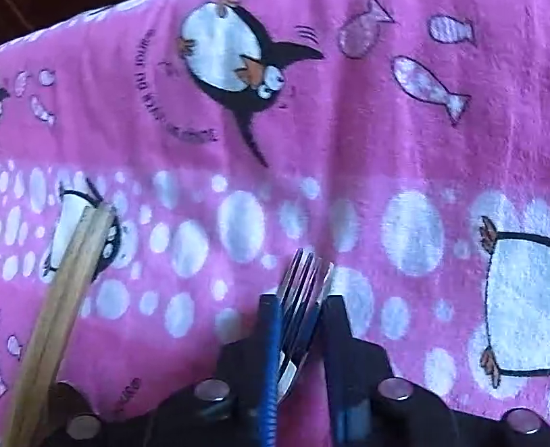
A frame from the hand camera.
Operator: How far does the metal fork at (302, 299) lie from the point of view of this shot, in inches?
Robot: 5.0 inches.
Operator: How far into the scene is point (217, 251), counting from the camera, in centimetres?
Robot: 14.8 centimetres.
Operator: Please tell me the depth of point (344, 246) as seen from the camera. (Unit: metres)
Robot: Roughly 0.127 metres from the viewpoint.
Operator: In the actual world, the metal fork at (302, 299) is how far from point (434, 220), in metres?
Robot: Around 0.047 metres.
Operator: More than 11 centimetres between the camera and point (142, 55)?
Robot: Yes.
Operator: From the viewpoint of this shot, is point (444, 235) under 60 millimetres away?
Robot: No.
